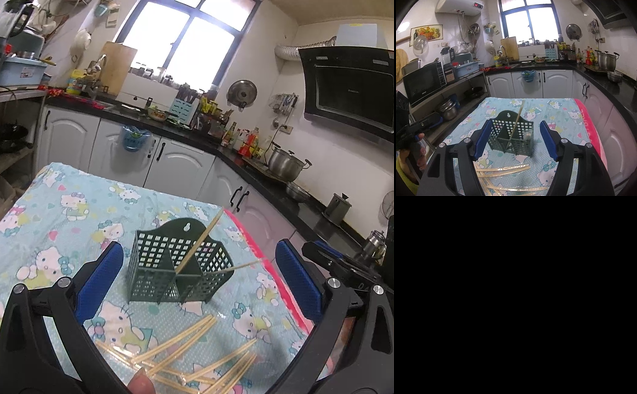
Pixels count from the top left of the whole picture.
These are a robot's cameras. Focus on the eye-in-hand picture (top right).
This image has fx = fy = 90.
**Question:** Work out how far the black counter seen at (546, 64) is from the camera's viewpoint.
**Answer:** Estimated at 111.2 centimetres.

**Question:** At what distance from the camera does the point at (549, 166) appear?
**Answer:** It's 23.7 centimetres away.

**Question:** Tell me the distance from the viewpoint to the point at (552, 95).
**Answer:** Depth: 117.4 centimetres.

**Question:** From the camera's point of view, which is nearer: the point at (445, 110) or the point at (537, 174)?
**Answer:** The point at (537, 174) is nearer.

**Question:** what is distance between the point at (499, 86) and the black counter seen at (546, 64)
**Answer:** Roughly 74.9 centimetres in a straight line.

**Question:** Estimate the distance from the camera to the point at (499, 86).
**Answer:** The point at (499, 86) sits about 136.9 centimetres away.

**Question:** How far off is the point at (574, 90) from whoever took this picture?
**Answer:** It's about 97.5 centimetres away.

